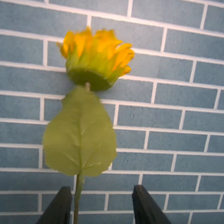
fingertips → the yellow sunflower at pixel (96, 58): 11cm
